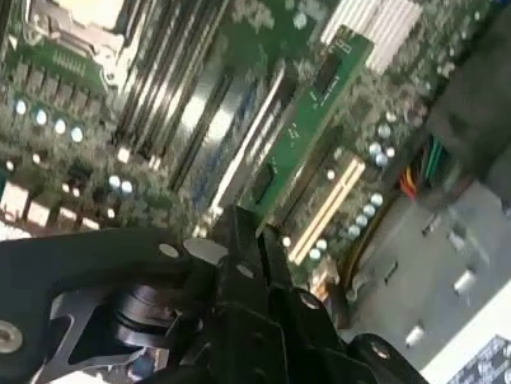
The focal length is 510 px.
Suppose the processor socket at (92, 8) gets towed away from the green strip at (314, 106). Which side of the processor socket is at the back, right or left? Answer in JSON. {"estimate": "right"}
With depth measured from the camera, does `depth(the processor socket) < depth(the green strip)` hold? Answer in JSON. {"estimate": "no"}
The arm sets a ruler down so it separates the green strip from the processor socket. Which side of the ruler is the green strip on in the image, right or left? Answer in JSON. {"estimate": "right"}
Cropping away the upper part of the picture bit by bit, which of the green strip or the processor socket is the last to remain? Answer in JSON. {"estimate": "the green strip"}
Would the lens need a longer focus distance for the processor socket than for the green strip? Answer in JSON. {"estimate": "yes"}
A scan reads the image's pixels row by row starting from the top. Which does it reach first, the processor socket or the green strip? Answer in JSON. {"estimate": "the processor socket"}
